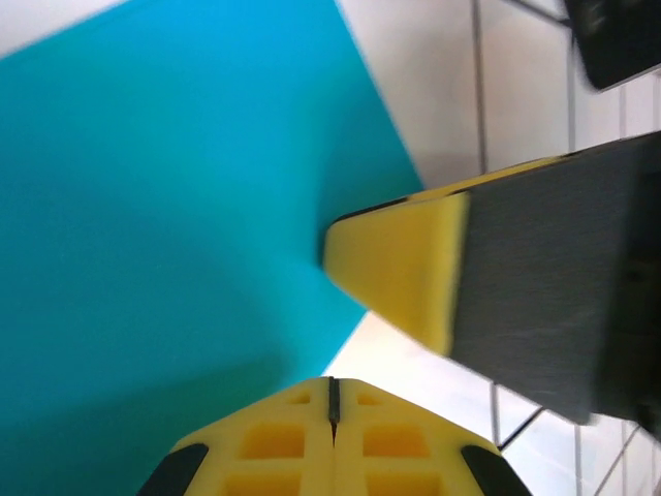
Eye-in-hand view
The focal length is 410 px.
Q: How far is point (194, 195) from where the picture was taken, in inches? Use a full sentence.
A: The z-distance from the camera to point (194, 195) is 3.5 in.
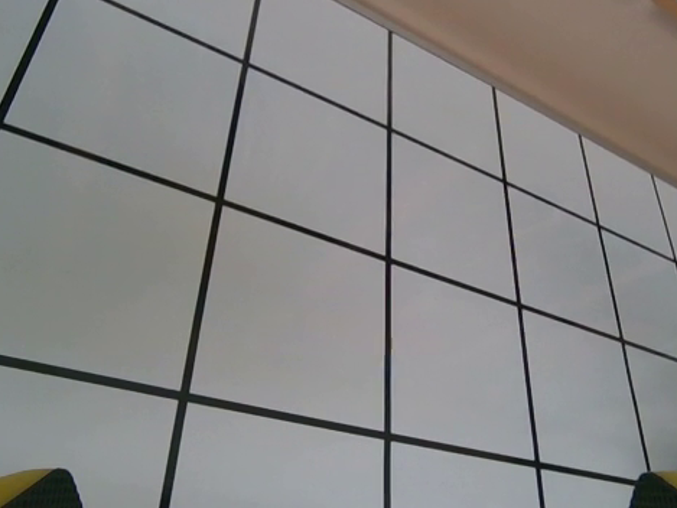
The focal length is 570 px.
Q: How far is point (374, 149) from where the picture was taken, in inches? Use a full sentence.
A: The z-distance from the camera to point (374, 149) is 14.2 in.
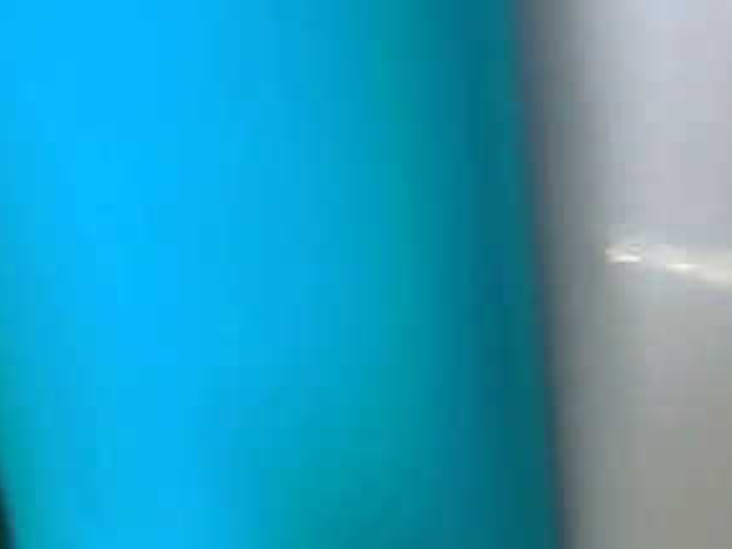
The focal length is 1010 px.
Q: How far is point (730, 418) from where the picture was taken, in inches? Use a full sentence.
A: The z-distance from the camera to point (730, 418) is 2.6 in.
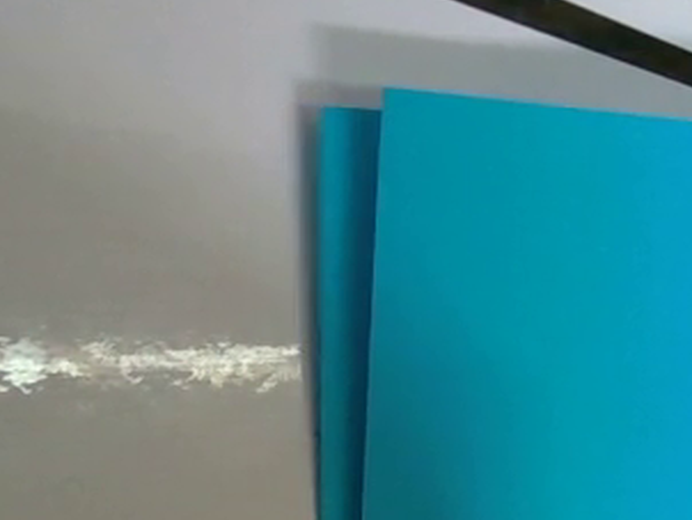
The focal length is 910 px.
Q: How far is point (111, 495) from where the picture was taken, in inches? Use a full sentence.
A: The z-distance from the camera to point (111, 495) is 2.8 in.
